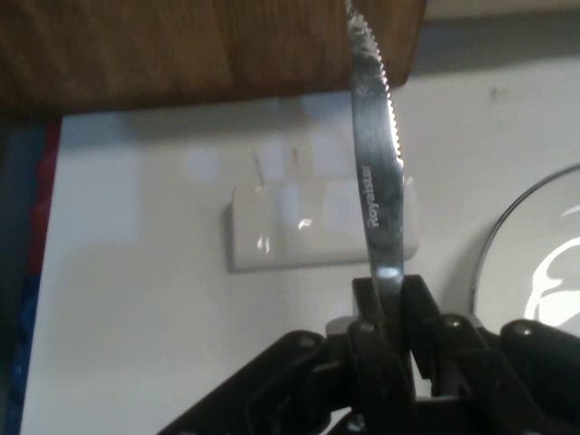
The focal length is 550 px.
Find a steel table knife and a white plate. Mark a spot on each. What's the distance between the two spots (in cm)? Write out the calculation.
Steel table knife: pixel (377, 153), depth ≈ 17.6 cm
White plate: pixel (526, 278), depth ≈ 30.1 cm
Difference across the image ≈ 11.4 cm
Depth difference = 30.1 - 17.6 = 12.5 cm
Straight-line distance = √(difference across the image² + depth difference²) = √(11.4² + 12.5²) = 16.9 cm
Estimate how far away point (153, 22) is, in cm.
28.3
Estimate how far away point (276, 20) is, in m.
0.289
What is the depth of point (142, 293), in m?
0.312
